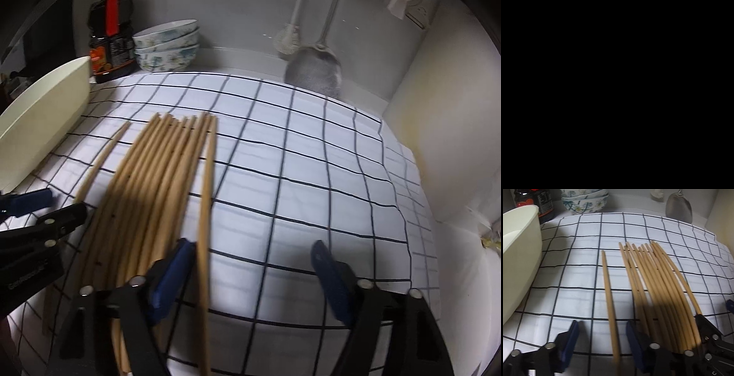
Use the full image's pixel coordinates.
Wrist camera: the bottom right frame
[request] How far do you reckon the metal spatula at (679, 206) is from point (681, 261) (centimetres)? Answer in JSON.
[reply] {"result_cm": 18.1}
[request] what depth is point (550, 239) at
Use centimetres. Answer in JSON.
[reply] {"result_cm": 20.2}
[request] What's the depth to the lone chopstick at (609, 297) (centimetres)? Answer in JSON.
[reply] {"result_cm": 14.3}
[request] Does the camera see the metal spatula at (679, 206) from a shorter distance than point (527, 308)? Answer in JSON.
[reply] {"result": false}
